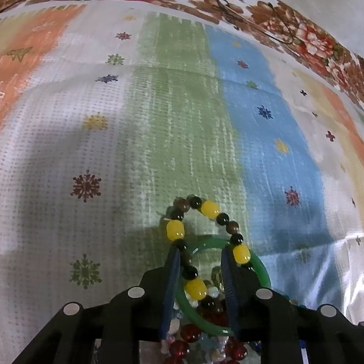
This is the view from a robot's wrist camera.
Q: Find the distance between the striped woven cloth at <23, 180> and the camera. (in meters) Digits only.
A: 0.126
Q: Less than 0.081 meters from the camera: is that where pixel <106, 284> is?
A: Nope.
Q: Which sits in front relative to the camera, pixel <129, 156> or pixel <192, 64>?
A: pixel <129, 156>
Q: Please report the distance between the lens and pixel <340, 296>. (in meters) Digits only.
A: 0.169
